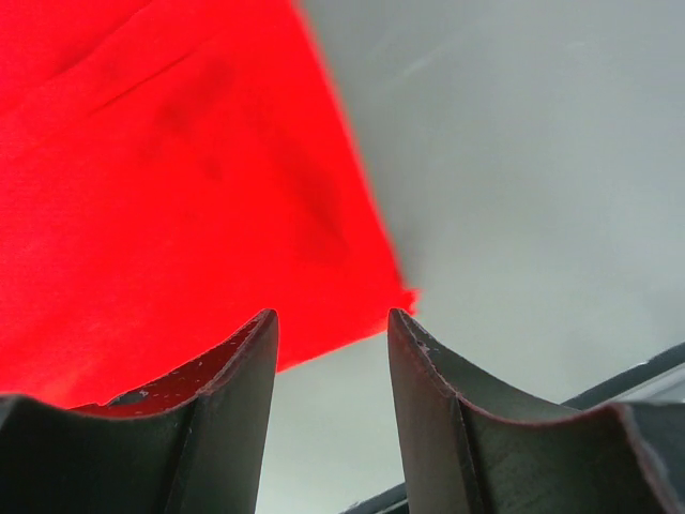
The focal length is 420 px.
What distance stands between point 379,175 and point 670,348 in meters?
0.174

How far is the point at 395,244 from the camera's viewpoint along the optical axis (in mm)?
169

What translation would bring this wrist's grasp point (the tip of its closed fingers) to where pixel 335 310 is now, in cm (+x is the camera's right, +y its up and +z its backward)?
(0.1, -0.1, -3.0)

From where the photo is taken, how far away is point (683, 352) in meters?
0.208

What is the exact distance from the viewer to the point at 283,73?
0.446 ft

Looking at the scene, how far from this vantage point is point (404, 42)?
0.446 feet

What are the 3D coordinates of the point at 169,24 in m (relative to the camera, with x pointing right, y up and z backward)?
(-0.053, 0.073, -0.128)

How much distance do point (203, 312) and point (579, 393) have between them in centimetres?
19.1

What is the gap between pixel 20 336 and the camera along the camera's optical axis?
0.173m

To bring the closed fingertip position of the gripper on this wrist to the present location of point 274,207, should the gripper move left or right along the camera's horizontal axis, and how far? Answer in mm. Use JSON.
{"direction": "left", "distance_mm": 22}

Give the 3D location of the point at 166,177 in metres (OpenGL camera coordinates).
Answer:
(-0.063, 0.030, -0.149)

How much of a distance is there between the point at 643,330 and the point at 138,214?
230mm

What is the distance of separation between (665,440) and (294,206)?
136 millimetres

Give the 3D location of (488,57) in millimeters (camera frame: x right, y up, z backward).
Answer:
(49, 68, -140)

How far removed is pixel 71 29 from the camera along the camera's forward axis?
126mm

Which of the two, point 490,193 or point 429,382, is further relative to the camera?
point 490,193

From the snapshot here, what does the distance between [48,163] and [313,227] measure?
95 millimetres

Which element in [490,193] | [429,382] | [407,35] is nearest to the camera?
[429,382]

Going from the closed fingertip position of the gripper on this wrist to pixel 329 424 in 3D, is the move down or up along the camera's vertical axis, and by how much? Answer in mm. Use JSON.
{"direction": "down", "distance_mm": 64}

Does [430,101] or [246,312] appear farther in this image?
[246,312]

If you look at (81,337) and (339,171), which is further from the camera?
(81,337)

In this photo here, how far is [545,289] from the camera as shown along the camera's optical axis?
0.185 meters

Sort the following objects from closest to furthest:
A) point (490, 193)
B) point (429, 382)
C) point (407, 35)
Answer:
point (429, 382), point (407, 35), point (490, 193)

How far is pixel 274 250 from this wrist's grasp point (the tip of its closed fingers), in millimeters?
36

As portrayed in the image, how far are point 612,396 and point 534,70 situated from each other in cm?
17.4

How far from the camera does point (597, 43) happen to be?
0.140 meters

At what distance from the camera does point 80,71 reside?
132 mm
